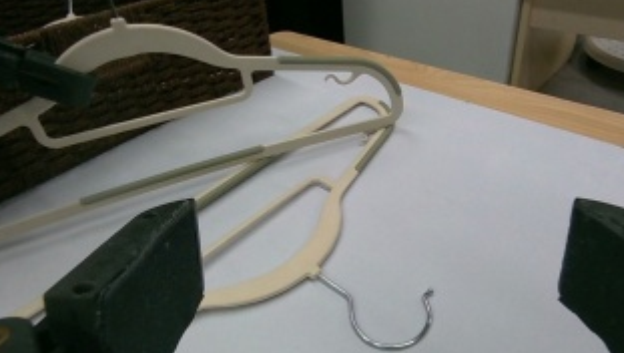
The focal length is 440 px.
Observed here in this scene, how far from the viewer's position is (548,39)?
1.523 meters

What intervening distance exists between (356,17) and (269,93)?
136.5 cm

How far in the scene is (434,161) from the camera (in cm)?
36.4

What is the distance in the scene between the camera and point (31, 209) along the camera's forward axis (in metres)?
0.383

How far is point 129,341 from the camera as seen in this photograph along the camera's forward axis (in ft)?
0.227

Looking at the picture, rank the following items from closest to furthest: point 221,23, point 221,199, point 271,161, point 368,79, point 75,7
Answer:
point 221,199, point 271,161, point 221,23, point 368,79, point 75,7

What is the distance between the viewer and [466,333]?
0.233 metres

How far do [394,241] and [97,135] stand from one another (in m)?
0.262

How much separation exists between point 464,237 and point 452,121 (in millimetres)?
155

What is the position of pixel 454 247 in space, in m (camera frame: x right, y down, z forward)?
(0.096, 0.048, 0.284)

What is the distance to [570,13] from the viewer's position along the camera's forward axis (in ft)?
4.116

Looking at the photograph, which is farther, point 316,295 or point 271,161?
point 271,161

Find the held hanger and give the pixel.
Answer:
(167, 39)

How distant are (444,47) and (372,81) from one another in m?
1.172

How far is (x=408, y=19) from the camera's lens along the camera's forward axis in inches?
62.59

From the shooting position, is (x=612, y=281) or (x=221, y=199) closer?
(x=612, y=281)

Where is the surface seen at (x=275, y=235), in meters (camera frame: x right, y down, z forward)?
(-0.025, 0.043, 0.317)

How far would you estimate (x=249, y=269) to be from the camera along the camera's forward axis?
11.59 inches
